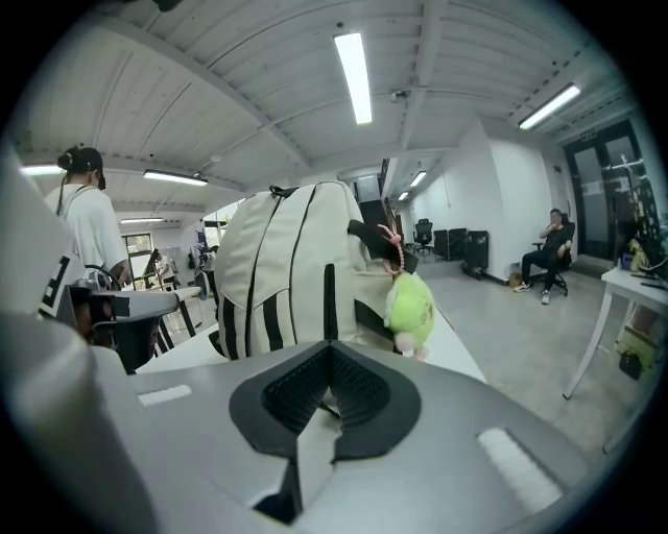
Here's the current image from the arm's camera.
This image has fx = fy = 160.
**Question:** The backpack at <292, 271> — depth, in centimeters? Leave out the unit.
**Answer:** 21.4

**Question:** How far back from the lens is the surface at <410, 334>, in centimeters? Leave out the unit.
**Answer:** 16.2

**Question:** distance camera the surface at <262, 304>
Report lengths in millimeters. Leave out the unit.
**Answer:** 204

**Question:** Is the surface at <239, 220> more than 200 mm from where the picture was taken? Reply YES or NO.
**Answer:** YES

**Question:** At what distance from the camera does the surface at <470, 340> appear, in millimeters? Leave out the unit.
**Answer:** 1129

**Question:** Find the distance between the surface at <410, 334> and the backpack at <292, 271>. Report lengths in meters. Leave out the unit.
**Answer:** 0.171

